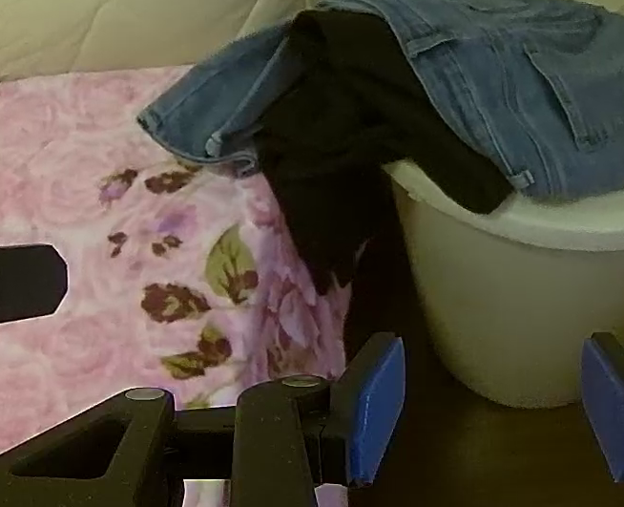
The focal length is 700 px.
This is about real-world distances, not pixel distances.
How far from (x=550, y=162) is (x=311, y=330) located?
0.302 m

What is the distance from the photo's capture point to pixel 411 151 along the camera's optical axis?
2.103ft

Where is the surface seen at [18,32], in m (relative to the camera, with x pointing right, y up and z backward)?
(-0.376, 0.255, -0.812)

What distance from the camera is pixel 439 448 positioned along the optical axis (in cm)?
104.0

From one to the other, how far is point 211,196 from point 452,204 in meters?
0.256

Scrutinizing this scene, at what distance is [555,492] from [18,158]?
33.41 inches

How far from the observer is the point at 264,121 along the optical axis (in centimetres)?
68.3

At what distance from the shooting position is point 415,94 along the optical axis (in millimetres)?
628

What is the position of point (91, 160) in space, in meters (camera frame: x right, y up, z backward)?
(-0.263, 0.101, -0.813)

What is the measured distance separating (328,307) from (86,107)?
1.279 ft

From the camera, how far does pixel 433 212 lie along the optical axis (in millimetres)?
692

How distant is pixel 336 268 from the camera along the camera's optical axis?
788mm

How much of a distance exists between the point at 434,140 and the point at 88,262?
0.381m

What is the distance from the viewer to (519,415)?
1.032 meters

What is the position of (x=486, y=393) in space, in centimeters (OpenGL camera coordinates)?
(25.3, -21.3, -104.0)

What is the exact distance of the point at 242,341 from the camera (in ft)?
2.142

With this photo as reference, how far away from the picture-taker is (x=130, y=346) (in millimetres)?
672

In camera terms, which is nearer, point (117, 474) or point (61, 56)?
point (117, 474)

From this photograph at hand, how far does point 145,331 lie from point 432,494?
1.749 feet
